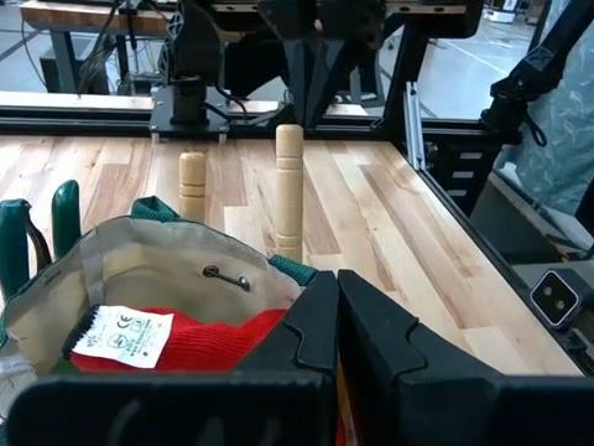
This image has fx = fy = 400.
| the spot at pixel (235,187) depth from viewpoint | 57cm. |
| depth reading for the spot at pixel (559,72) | 67cm. |
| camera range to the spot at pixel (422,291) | 44cm. |
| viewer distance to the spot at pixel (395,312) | 8cm. |
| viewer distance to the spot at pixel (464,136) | 78cm. |
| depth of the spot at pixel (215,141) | 68cm. |
